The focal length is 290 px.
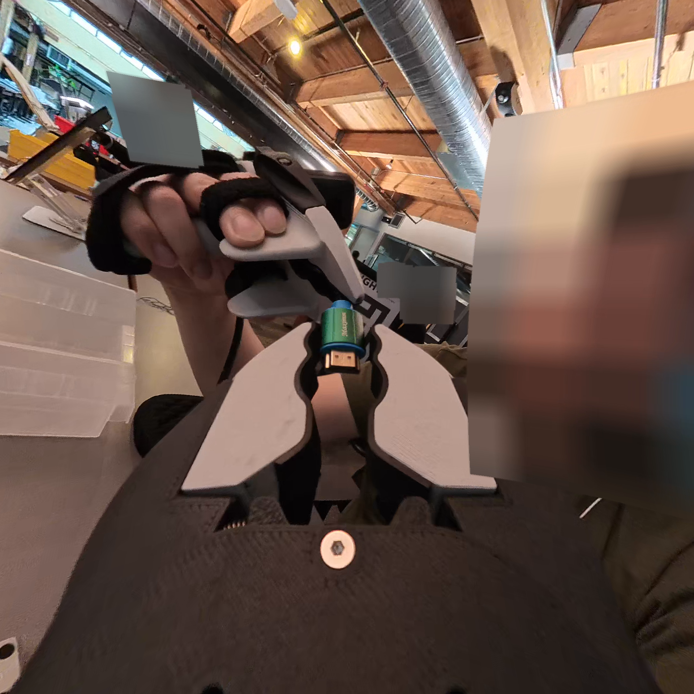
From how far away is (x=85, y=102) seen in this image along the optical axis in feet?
13.059

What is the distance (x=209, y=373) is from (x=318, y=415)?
158mm

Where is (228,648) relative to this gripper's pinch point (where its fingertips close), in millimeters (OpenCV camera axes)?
(-16, 51, -104)

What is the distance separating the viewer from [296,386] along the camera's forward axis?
0.091m

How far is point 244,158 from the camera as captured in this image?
198 mm

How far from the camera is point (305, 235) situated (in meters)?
0.148

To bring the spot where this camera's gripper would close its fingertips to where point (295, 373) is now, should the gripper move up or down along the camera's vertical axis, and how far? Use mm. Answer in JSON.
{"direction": "down", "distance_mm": 18}

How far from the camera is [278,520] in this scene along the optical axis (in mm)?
57

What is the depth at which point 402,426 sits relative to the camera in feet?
0.253

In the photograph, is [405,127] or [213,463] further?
[405,127]

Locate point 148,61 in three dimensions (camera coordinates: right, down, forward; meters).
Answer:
(-3.017, -4.321, 4.415)

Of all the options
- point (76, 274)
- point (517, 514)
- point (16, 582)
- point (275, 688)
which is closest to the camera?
point (275, 688)

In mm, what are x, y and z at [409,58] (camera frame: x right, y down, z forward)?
(484, -2227, 2249)

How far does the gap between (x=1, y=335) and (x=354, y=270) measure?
0.492 metres

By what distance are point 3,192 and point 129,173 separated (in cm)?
126.6

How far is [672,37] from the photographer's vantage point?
1810 mm

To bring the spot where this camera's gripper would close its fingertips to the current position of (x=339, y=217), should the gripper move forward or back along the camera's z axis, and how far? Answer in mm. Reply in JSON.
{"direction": "forward", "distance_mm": 113}

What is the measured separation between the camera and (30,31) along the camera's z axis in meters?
4.009

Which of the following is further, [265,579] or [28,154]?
[28,154]

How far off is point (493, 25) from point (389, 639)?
3141 mm

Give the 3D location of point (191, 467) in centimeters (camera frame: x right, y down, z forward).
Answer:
(-3.6, 2.8, 6.7)

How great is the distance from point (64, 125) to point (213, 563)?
14.804 ft

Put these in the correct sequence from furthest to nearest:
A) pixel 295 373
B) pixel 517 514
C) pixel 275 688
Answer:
pixel 295 373, pixel 517 514, pixel 275 688

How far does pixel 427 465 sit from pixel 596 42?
134.26 inches

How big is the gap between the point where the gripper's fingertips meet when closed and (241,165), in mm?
139

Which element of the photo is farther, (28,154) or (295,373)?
(28,154)

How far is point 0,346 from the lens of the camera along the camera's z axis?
0.226 meters
